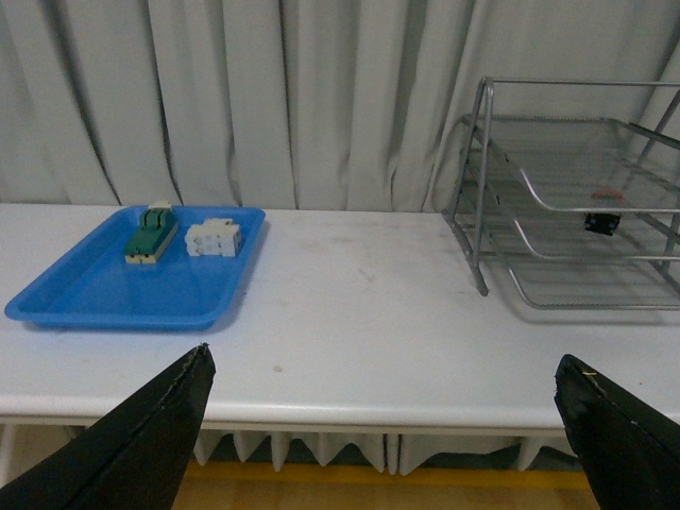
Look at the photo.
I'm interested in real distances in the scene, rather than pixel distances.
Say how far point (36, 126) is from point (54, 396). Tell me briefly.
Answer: That's roughly 0.542 metres.
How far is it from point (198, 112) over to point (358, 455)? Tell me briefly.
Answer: About 0.965 metres, straight-line.
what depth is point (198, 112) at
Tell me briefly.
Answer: Roughly 0.694 metres from the viewpoint.
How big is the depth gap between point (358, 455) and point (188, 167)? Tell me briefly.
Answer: 0.421 metres farther.
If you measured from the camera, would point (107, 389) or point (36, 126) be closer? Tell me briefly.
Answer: I'd say point (107, 389).
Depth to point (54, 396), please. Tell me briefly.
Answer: Its depth is about 0.421 metres.
